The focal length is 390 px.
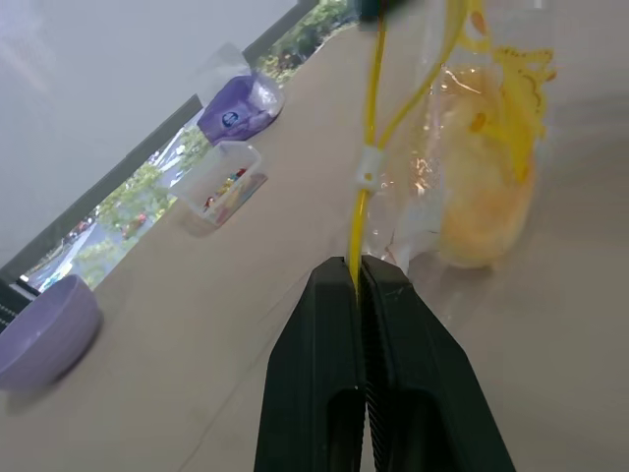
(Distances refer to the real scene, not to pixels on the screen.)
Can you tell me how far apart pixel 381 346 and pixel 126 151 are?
72.5cm

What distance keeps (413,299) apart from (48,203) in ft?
2.33

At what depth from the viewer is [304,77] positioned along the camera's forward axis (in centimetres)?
60.0

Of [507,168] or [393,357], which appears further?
[507,168]

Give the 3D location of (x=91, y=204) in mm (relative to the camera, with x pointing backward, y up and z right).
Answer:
(-667, 60, -380)

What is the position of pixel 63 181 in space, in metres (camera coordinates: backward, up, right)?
(-0.633, 0.094, -0.408)

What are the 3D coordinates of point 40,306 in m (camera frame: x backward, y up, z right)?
(-0.397, -0.069, -0.279)

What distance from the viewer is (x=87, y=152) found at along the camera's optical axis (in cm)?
65.0

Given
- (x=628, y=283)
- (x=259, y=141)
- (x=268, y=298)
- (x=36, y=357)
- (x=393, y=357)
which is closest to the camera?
(x=393, y=357)

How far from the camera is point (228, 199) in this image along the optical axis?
416 mm

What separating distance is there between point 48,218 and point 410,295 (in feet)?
2.34

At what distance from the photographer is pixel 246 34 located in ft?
2.56

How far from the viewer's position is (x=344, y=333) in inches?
2.65

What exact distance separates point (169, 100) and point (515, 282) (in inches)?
27.52

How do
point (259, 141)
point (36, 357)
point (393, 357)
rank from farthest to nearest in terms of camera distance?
point (259, 141), point (36, 357), point (393, 357)

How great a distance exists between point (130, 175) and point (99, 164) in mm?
53

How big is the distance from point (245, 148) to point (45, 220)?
40.5cm

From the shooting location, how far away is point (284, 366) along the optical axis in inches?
2.52

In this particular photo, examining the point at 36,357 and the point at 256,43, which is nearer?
the point at 36,357

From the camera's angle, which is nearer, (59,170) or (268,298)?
(268,298)

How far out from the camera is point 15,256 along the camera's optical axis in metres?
0.59

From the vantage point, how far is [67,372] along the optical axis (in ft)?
1.11

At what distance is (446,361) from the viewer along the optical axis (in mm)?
64
